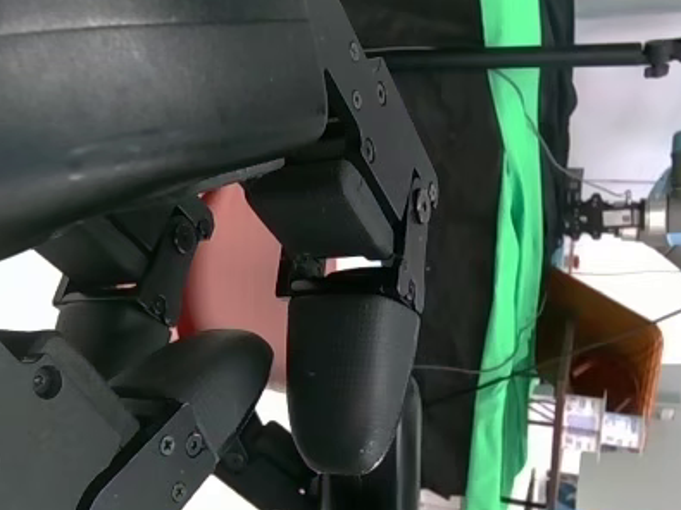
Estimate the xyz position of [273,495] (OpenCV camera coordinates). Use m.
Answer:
(-0.030, 0.108, 0.298)

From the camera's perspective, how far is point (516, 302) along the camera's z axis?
1004 millimetres

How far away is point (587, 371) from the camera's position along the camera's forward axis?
1.186 metres

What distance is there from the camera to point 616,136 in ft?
6.233

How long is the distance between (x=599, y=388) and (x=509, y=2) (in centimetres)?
66.8

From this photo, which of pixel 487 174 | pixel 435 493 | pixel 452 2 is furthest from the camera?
pixel 435 493

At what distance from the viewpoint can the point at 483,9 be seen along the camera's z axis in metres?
0.786

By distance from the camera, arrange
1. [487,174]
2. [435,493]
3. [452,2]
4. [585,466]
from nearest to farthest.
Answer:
1. [452,2]
2. [487,174]
3. [435,493]
4. [585,466]

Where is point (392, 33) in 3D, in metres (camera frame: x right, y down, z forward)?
(0.060, -0.256, 0.817)

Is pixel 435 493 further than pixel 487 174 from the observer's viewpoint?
Yes

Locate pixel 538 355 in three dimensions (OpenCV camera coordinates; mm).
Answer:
(367, 188, 1255)

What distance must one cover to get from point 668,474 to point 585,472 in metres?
0.170

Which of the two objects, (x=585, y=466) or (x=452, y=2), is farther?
(x=585, y=466)

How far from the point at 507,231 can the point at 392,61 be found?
28.1cm

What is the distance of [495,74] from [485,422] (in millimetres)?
513

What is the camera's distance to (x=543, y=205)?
1.152 m

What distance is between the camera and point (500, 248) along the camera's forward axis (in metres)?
0.935

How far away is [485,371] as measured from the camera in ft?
3.290

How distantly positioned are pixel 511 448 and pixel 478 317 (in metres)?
0.285

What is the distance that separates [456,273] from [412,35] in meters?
0.327

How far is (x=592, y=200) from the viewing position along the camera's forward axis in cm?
135.8

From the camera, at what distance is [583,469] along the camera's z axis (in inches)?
59.22
